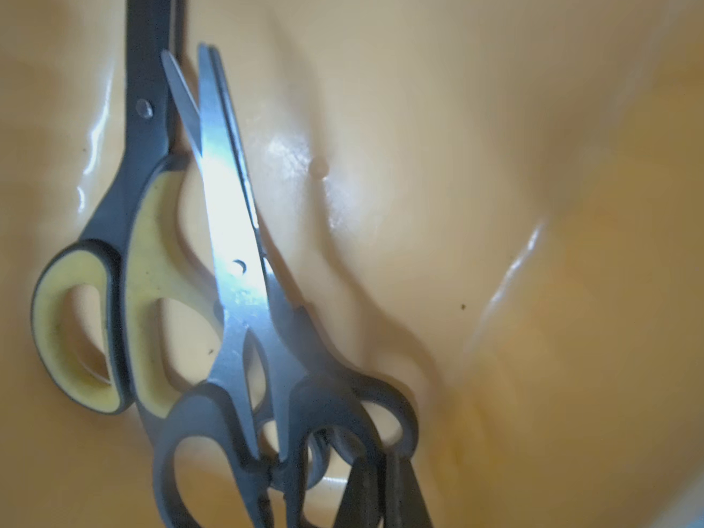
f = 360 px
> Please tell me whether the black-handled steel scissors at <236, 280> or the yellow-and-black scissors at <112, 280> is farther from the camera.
yellow-and-black scissors
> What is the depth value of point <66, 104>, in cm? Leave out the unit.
11.7
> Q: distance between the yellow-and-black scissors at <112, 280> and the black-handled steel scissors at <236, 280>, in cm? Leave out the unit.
5.3
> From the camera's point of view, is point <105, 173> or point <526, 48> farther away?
point <105, 173>
